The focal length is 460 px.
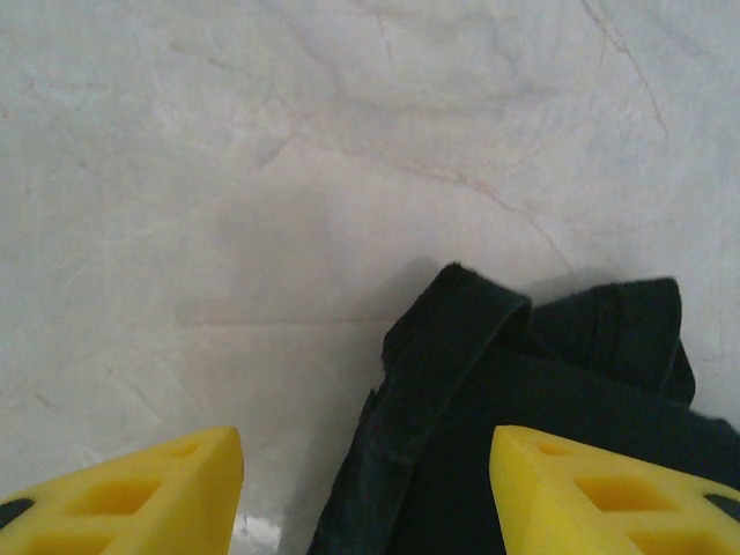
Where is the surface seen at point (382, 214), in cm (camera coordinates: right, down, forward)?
(0.5, -1.8, 12.9)

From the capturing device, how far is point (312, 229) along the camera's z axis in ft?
0.41

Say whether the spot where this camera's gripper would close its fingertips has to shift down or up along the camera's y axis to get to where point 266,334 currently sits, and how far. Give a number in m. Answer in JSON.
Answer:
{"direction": "up", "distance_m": 0.020}

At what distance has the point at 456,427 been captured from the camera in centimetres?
10.6

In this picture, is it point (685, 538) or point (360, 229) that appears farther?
point (360, 229)

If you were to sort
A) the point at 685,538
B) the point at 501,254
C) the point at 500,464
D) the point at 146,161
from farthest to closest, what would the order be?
1. the point at 501,254
2. the point at 146,161
3. the point at 500,464
4. the point at 685,538

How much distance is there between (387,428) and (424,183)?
0.07m

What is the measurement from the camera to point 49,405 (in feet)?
0.39

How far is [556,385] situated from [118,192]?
12.1cm

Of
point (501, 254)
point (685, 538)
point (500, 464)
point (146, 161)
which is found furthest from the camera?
point (501, 254)

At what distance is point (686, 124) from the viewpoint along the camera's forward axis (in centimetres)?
14.4

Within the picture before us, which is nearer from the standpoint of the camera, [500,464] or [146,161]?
[500,464]

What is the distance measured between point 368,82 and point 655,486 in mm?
111

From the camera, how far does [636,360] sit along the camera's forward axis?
0.403 feet

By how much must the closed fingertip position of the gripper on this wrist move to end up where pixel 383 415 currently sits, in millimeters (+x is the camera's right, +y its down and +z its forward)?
(4, -4, 9)

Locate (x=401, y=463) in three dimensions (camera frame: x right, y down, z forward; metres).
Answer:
(0.008, 0.040, 0.098)

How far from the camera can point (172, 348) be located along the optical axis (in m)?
0.12

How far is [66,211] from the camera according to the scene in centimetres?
11.4

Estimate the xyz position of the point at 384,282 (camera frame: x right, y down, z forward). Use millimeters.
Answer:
(6, 1, 131)

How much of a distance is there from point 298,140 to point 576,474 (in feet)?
0.33

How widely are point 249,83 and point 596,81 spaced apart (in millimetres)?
103

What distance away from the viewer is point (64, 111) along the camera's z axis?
0.11 metres

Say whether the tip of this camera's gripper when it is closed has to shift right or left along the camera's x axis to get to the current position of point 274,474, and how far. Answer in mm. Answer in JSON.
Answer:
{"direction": "left", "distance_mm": 27}

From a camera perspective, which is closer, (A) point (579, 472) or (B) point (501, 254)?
(A) point (579, 472)

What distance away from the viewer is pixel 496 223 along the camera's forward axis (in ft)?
0.45

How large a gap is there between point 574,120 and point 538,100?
0.044ft

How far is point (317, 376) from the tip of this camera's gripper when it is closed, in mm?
41
